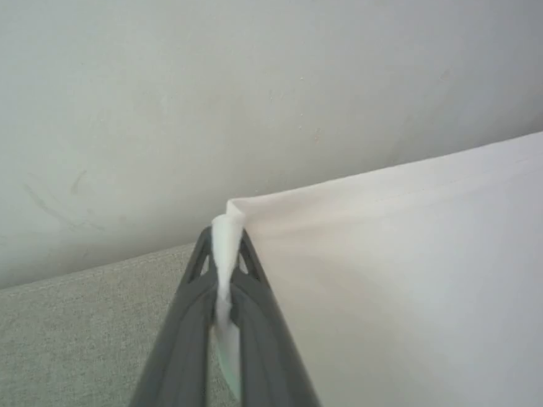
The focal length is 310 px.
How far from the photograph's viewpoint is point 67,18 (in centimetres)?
15.5

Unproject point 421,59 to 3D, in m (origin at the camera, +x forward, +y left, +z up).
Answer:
(0.259, -0.123, 0.119)

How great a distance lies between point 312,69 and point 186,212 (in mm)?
189

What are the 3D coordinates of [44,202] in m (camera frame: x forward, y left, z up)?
(0.253, 0.206, 0.000)

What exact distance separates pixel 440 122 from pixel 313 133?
14.5 cm

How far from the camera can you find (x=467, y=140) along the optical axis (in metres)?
0.376

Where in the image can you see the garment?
(445, 274)

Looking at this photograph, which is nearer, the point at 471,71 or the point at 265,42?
the point at 265,42

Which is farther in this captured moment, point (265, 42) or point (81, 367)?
point (265, 42)

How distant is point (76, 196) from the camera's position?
25.9 centimetres

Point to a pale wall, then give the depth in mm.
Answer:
(148, 68), 192 mm

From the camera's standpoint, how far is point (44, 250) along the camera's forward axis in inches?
11.86

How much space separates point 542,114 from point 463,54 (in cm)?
19.3

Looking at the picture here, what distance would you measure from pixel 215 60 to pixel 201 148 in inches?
3.14

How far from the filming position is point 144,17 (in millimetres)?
169

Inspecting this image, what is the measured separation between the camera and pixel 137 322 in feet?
0.611

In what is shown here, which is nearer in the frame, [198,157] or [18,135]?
[18,135]

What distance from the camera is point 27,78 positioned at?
0.171m

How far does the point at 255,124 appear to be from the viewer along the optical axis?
259 mm
